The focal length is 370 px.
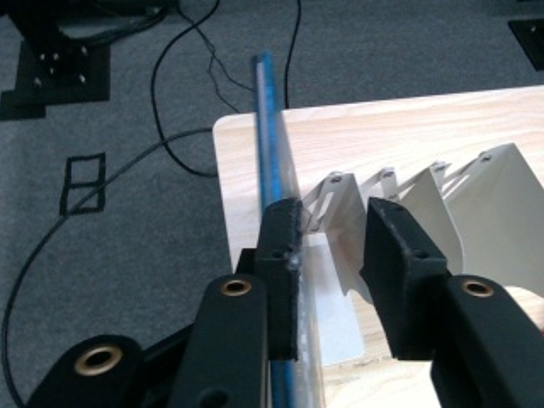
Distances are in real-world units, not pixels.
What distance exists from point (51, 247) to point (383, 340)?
3.394ft

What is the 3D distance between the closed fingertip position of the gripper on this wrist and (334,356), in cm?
31.4

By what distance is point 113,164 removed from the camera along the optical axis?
1229 millimetres

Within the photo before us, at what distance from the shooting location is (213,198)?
118.9 cm

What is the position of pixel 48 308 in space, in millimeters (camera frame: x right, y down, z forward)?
(-596, 280, 1031)

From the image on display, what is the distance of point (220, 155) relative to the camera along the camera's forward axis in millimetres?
477

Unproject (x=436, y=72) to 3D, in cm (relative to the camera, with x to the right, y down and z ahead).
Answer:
(67.8, -54.5, 147.1)

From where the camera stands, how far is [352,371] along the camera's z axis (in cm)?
37.8

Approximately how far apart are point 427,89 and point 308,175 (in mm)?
1192

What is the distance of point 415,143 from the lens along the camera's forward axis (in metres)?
0.51

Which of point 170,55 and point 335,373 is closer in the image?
point 335,373

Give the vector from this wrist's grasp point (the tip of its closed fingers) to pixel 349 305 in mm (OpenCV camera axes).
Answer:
(68, 105, 293)

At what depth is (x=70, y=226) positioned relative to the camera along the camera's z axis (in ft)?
3.72

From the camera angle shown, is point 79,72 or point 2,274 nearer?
point 2,274

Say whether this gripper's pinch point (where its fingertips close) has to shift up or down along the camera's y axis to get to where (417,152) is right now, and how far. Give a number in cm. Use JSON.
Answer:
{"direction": "up", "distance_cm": 8.0}

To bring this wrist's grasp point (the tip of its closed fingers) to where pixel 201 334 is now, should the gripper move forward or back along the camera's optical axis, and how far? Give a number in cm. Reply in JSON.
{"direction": "back", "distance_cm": 5.3}

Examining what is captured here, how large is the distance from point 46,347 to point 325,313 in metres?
0.90

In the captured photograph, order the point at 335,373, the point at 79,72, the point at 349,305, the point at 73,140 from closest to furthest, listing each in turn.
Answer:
the point at 335,373 < the point at 349,305 < the point at 73,140 < the point at 79,72

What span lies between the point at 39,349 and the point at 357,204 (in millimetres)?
1015

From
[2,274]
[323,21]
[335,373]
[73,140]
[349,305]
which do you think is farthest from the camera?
[323,21]

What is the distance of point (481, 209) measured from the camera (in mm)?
357

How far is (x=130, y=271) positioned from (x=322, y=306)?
2.694 feet

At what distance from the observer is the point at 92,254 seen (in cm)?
110.0

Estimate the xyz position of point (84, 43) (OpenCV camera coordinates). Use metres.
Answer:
(-0.704, -0.606, 1.442)

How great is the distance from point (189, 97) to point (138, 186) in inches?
15.10

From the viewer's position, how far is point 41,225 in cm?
113.2

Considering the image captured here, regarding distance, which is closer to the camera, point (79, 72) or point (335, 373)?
point (335, 373)
